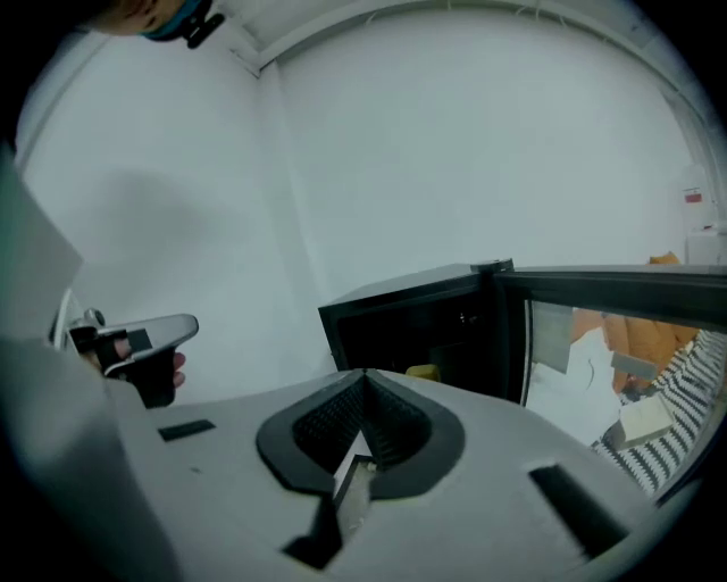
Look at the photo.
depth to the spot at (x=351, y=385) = 0.089 meters
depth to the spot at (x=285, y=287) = 0.777 meters
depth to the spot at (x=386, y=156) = 0.619 meters
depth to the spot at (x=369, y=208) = 0.663 meters
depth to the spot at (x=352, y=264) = 0.705 meters
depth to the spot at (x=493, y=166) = 0.520 meters
